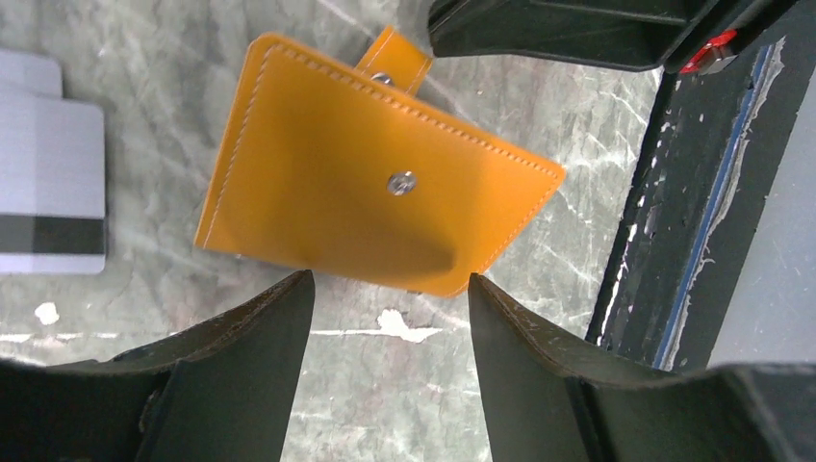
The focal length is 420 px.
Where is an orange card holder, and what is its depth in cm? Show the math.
Pixel: (367, 190)
Edge pixels: (228, 123), (553, 194)
Apparent size = sqrt((553 - 228)^2 + (194 - 123)^2) = 333 px
Actual size: about 10.4 cm
Distance = focal length * actual size / apparent size = 420 * 10.4 / 333 = 13.1 cm
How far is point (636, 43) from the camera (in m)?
0.141
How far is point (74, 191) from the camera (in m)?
0.128
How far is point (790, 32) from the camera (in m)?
0.239
